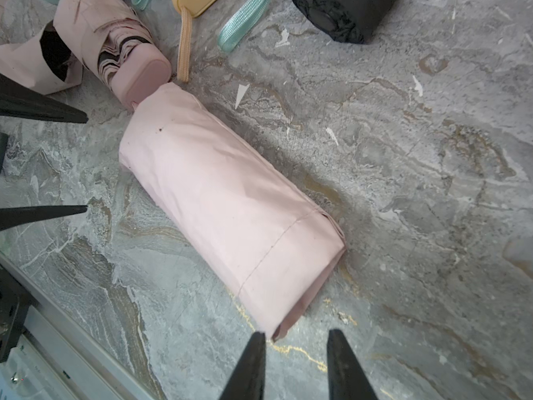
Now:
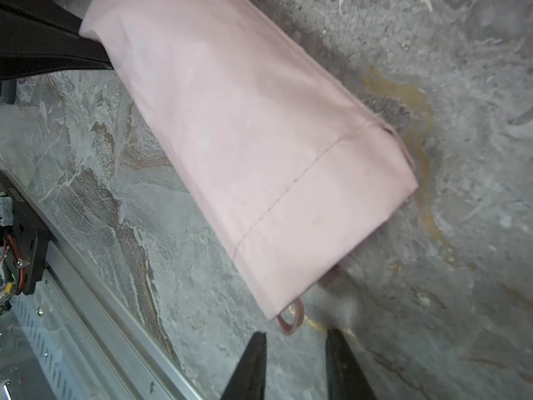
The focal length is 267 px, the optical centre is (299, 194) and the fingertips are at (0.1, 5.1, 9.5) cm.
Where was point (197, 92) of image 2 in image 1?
[206, 196]
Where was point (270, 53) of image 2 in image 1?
[252, 171]
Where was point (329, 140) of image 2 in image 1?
[291, 221]
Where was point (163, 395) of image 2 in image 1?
out of view
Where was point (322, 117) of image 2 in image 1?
[286, 208]
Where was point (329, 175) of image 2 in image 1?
[292, 241]
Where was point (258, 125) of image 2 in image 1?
[247, 215]
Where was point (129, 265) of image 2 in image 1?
[121, 320]
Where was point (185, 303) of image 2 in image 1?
[174, 347]
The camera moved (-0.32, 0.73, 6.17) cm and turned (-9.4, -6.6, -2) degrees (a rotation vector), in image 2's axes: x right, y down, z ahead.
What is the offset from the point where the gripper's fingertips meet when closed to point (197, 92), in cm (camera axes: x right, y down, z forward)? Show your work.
In image 1: (206, 196)
Lens distortion: small, but non-square pixels can throw off triangulation
Depth ≈ 10.3 cm
Right of the camera ≈ -3.9 cm
Down from the camera ≈ -3.7 cm
Offset = (right, down, depth) - fingertips = (-3.9, -3.7, 10.3) - (0.1, 5.1, 9.5) = (-4.0, -8.8, 0.8) cm
Between the fingers? no
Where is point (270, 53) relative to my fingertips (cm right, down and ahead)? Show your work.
In image 1: (252, 171)
Lens distortion: small, but non-square pixels can throw off triangulation
Depth ≈ 9.7 cm
Right of the camera ≈ -1.1 cm
Down from the camera ≈ -4.8 cm
Offset = (right, down, depth) - fingertips = (-1.1, -4.8, 9.7) - (0.1, 5.1, 9.5) = (-1.2, -9.9, 0.2) cm
Between the fingers? no
